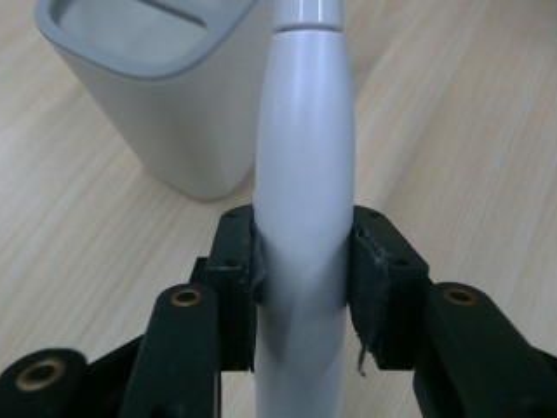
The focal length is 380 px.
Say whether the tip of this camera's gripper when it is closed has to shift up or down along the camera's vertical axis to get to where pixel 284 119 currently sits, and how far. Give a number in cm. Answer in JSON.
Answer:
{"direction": "up", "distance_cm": 2.7}

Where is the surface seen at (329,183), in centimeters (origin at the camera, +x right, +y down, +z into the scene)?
(1.2, -0.6, 8.7)

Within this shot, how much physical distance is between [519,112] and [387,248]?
0.792ft

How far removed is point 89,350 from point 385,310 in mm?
181

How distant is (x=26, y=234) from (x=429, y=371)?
0.24 m

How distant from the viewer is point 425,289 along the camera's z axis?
2.87 inches

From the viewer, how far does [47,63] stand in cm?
27.7

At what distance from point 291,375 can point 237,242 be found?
1.47 inches

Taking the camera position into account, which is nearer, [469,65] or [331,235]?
[331,235]

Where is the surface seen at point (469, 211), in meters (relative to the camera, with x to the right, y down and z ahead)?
(0.115, 0.002, 0.230)

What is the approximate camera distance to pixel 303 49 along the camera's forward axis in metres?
0.08

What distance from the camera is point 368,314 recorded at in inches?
3.19

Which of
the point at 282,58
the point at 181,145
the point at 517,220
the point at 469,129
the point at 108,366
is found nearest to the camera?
the point at 108,366

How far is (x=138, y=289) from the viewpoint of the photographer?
0.687ft

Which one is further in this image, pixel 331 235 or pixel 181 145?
pixel 181 145

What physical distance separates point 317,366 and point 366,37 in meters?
0.27

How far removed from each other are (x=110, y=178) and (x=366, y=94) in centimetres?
18.2

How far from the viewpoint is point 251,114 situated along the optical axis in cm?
19.1

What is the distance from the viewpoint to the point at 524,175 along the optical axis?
9.44 inches

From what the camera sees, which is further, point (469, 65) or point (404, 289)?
point (469, 65)

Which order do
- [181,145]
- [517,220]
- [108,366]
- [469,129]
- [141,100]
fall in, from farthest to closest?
[469,129] > [517,220] > [181,145] > [141,100] > [108,366]

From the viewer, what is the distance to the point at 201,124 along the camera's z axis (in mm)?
156

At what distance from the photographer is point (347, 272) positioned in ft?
0.31

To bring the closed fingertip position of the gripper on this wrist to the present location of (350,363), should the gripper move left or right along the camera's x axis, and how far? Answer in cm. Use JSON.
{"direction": "right", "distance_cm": 3.0}

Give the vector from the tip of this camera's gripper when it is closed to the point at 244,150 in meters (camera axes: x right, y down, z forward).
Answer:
(-0.026, -0.039, 0.096)

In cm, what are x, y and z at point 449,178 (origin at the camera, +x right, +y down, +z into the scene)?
(10.7, -1.9, 23.9)

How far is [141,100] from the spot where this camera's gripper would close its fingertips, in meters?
0.08
